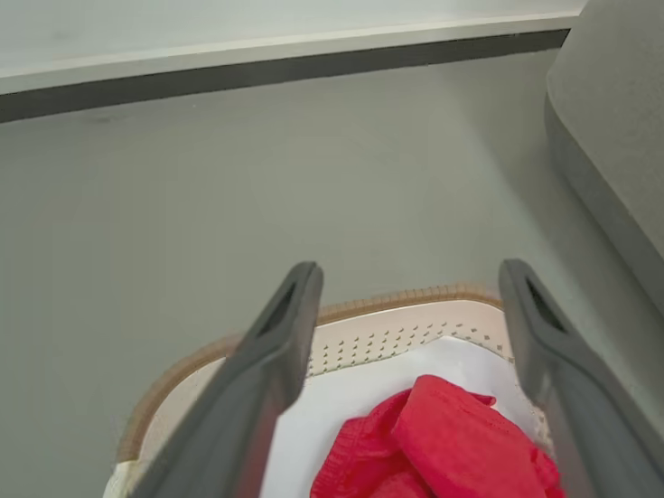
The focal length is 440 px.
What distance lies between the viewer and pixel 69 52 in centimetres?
53.6

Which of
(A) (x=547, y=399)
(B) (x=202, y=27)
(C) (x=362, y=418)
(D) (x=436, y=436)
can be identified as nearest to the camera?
(A) (x=547, y=399)

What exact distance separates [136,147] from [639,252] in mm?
610

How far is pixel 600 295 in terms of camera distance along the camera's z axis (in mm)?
506

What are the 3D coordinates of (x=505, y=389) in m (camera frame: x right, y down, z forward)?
(0.148, 0.121, 0.361)

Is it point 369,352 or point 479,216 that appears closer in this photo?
point 369,352

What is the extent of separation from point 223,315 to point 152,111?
1.016 feet

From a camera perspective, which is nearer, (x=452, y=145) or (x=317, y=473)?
(x=317, y=473)

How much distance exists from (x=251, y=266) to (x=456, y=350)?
0.245m

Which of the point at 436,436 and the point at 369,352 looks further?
the point at 369,352

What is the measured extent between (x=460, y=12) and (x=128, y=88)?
0.475 meters

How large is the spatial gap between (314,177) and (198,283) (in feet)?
0.631

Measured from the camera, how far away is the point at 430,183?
581 millimetres

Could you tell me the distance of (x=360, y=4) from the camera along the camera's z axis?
580 mm

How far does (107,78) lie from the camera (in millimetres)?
564

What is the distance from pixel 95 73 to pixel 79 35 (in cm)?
4.5

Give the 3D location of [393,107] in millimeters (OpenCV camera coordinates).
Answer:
(92, -212, 646)

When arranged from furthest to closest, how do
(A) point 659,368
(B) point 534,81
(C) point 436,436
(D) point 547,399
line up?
(B) point 534,81
(A) point 659,368
(C) point 436,436
(D) point 547,399

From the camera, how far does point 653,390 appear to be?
450mm

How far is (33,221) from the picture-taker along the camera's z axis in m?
0.521

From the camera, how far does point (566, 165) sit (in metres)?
0.526

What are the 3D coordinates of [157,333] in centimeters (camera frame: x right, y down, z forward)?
(-17.1, 8.4, 46.7)

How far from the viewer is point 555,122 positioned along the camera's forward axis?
51.3cm
